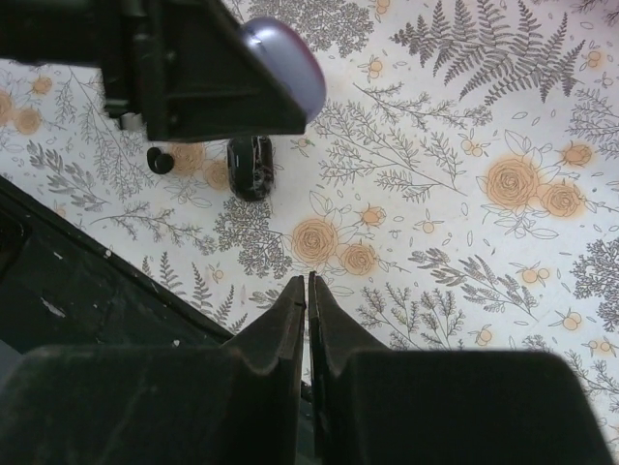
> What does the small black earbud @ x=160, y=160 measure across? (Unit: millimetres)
~25 mm
